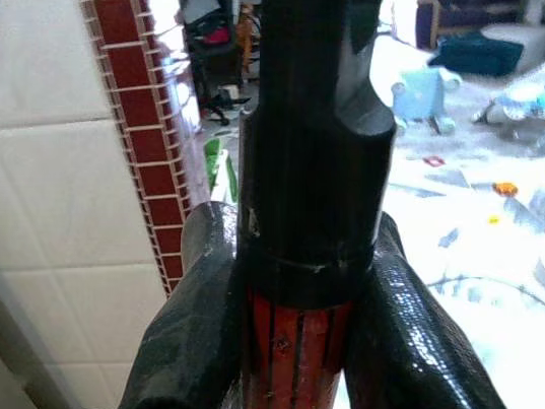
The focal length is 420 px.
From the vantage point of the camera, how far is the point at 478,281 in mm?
1170

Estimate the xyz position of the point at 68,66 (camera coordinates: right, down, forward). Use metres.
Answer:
(-0.232, -0.157, 0.471)

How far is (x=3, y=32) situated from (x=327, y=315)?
53.3 centimetres

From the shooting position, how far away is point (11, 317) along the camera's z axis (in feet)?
2.23

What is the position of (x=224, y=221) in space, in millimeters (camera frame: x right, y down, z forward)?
(-10, 4, 88)

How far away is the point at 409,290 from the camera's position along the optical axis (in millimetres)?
65

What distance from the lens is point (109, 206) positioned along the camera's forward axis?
1.849 ft

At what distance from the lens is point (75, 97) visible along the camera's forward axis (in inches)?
19.26

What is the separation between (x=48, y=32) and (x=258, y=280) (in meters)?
0.50

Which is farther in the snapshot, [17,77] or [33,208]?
[33,208]

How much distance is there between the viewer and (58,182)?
547 mm

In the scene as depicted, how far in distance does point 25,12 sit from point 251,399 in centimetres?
50.3

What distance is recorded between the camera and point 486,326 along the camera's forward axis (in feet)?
3.41

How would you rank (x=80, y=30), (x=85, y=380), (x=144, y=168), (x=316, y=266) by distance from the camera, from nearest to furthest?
(x=316, y=266) → (x=80, y=30) → (x=144, y=168) → (x=85, y=380)

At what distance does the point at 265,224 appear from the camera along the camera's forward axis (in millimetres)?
62

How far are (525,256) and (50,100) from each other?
1.29m

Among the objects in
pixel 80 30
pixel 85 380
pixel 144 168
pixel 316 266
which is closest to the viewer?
pixel 316 266

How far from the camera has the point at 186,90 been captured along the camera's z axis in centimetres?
57.1

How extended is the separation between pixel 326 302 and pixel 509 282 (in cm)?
128.6

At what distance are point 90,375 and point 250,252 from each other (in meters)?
0.84

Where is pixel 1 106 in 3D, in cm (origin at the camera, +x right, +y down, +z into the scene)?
(-32.8, -11.9, 49.7)

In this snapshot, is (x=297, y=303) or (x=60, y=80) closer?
(x=297, y=303)

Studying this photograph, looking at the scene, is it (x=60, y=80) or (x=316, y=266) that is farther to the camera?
(x=60, y=80)
